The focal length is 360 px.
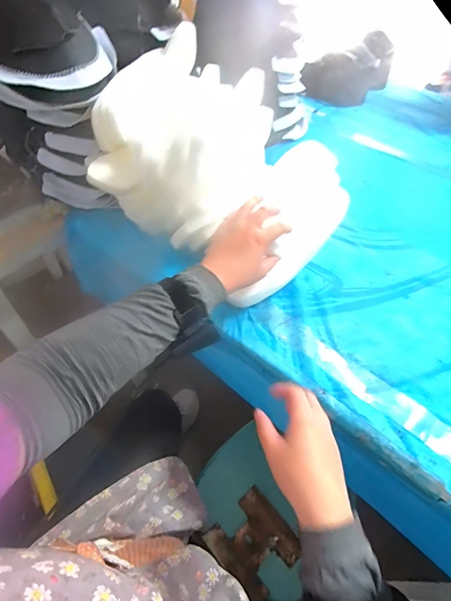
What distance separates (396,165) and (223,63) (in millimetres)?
503

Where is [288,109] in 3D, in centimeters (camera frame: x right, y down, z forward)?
(16.0, -48.2, 89.5)

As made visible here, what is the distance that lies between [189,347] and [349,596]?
30.3 cm

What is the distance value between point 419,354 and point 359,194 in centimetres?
42.0

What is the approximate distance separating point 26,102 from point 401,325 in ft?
2.27

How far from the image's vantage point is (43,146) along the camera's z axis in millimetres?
620

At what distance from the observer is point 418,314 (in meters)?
0.61

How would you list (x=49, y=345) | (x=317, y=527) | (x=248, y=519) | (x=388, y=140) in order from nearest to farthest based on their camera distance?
(x=317, y=527) → (x=49, y=345) → (x=248, y=519) → (x=388, y=140)

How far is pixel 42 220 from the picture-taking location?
28.31 inches

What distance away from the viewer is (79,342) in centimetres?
38.2

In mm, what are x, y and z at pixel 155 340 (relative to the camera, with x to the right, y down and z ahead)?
(-83, 48, 422)

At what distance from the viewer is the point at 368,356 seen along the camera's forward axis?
0.55 metres

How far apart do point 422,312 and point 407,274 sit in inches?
3.49

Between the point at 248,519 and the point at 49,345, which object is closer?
the point at 49,345

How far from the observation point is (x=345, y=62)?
3.472 ft

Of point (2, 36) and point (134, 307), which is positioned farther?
point (2, 36)

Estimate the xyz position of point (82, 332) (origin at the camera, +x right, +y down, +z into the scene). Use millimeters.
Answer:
(-157, 36, 391)

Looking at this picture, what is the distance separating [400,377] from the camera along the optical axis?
52.8cm

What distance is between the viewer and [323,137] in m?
0.99

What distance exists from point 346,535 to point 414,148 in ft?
3.37

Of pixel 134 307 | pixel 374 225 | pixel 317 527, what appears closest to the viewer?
pixel 317 527

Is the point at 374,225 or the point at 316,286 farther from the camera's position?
the point at 374,225

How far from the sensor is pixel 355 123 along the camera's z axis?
1.08m
